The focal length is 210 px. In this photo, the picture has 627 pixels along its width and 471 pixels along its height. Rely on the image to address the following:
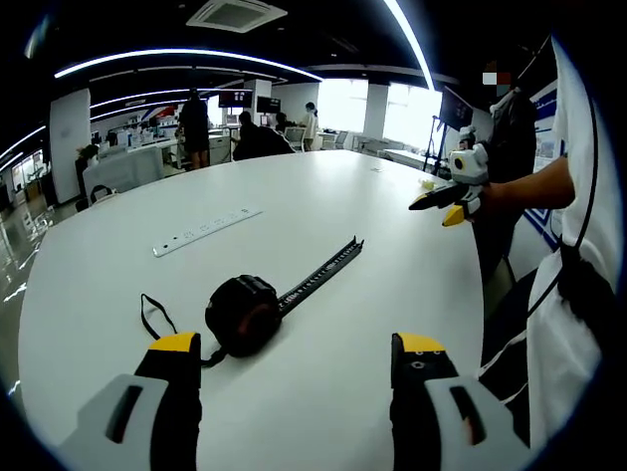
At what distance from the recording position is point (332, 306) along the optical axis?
0.963 feet

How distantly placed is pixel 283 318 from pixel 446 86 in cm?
211.5

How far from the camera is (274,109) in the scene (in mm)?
3838

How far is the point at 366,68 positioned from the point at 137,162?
5.779 m

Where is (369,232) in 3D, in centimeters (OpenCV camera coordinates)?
(13.7, -0.8, 50.3)

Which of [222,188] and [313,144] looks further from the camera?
[313,144]

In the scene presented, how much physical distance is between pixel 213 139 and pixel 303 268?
3290 mm

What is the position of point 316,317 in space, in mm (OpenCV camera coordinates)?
(5, 112, 274)

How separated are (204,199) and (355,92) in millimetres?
6301

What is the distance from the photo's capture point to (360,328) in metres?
0.263

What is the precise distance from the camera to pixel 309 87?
5.630 m

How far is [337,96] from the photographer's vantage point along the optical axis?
5409 millimetres

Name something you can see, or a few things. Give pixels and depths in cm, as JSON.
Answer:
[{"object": "tape measure", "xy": [245, 314], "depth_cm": 18.7}]

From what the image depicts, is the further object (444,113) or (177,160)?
(177,160)

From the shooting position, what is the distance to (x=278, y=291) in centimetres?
30.7

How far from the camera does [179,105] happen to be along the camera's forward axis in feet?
15.436

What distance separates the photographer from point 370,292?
1.070 ft

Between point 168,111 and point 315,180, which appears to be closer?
point 315,180
